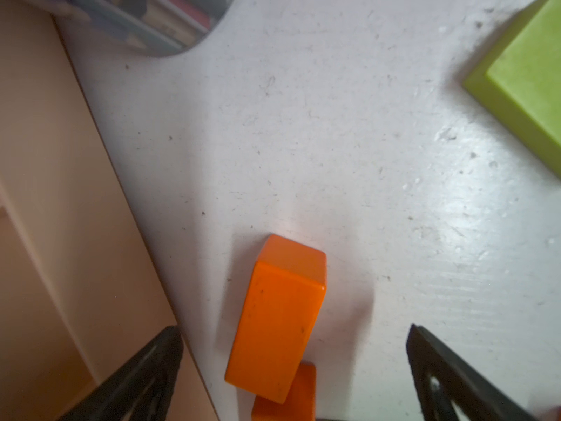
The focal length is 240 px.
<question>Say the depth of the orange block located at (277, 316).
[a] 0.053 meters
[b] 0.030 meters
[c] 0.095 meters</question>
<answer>c</answer>
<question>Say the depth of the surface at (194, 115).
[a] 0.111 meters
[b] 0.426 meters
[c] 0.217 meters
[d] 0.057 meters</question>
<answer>a</answer>
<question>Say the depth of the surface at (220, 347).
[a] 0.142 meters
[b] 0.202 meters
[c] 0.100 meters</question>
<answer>a</answer>
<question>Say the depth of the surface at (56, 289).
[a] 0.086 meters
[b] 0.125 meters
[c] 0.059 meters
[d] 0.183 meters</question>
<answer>a</answer>
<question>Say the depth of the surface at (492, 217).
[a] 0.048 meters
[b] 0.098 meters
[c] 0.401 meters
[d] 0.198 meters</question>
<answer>b</answer>
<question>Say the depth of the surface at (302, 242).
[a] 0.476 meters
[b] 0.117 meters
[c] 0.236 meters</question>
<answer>b</answer>
